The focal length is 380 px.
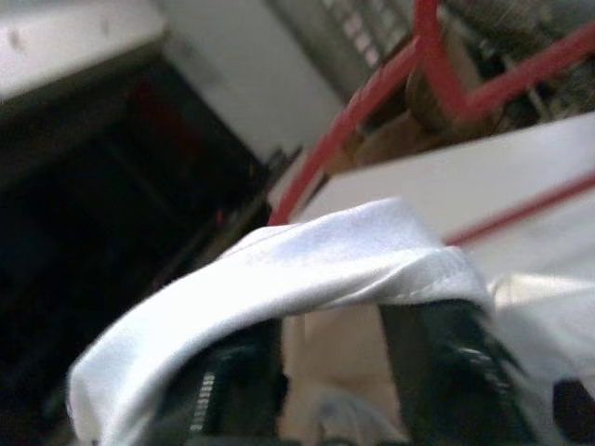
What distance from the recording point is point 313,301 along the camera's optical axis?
6.2cm

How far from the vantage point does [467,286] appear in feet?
0.210

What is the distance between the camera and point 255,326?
2.41 inches

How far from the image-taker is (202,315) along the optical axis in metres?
0.061

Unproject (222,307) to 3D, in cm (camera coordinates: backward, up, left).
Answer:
(-6.1, -1.4, 1.2)

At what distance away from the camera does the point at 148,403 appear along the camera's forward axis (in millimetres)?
58

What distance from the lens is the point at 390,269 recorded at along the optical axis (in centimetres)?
6.2

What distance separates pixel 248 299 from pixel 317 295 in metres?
0.011

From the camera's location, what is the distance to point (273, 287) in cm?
6.2

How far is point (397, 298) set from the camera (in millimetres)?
63

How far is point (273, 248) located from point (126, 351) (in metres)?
0.030

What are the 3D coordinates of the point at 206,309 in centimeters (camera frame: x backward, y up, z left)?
(-6.1, -1.4, 1.5)

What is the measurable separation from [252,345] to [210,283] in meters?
0.013

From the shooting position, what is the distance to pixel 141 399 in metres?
0.058

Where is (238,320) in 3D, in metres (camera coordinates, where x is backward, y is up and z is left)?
(-0.059, -0.015, 0.010)
